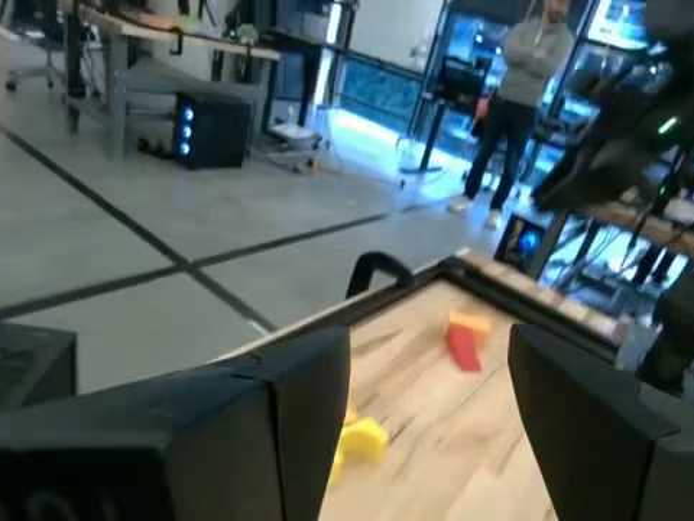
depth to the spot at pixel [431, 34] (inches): 186
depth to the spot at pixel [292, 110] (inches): 203
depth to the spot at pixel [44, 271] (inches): 80
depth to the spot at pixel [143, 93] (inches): 139
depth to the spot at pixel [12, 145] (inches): 123
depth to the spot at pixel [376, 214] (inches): 143
